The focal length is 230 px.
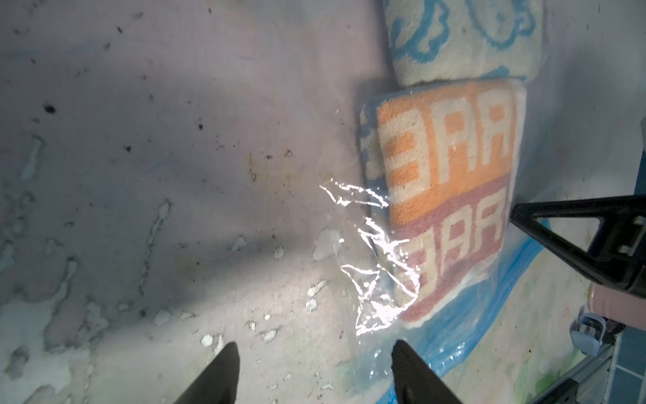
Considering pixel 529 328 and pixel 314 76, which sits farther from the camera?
pixel 529 328

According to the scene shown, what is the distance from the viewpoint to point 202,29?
10.1 centimetres

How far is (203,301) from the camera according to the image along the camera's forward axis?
0.383ft

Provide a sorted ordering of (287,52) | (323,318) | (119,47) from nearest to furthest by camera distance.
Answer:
1. (119,47)
2. (287,52)
3. (323,318)

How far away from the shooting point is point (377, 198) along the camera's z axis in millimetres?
151

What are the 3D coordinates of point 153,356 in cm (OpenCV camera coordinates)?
(-7.9, 6.4, 11.0)

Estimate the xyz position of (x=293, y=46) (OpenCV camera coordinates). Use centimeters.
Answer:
(-1.2, -8.3, 11.8)

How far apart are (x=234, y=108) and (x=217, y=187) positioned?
0.121 feet

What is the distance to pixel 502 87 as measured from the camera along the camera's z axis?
0.14m

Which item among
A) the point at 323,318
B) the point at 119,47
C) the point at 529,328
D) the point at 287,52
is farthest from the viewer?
the point at 529,328

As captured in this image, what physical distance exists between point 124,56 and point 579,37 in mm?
403

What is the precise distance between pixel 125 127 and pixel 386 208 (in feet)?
0.44

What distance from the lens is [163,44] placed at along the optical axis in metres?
0.10

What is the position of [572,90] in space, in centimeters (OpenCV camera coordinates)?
(28.5, -13.1, 25.1)

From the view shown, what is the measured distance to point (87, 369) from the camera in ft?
0.33

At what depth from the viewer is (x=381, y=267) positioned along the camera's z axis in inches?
6.46

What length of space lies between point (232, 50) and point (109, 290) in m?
0.12

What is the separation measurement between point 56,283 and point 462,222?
212 mm

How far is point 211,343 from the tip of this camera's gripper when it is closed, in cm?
6.3

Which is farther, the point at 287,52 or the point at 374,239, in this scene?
the point at 374,239

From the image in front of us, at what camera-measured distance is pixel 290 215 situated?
5.14 inches

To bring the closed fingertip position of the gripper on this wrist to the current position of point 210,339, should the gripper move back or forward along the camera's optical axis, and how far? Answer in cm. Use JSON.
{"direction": "forward", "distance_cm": 2.5}

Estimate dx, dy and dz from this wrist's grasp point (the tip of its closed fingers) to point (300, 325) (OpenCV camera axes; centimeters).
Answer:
(-1.0, 1.5, 4.8)

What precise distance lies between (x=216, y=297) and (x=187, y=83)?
0.320 ft

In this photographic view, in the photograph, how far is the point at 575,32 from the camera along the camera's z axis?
0.23 metres

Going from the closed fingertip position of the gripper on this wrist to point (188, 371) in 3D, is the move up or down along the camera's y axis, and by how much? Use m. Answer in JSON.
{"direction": "down", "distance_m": 0.025}
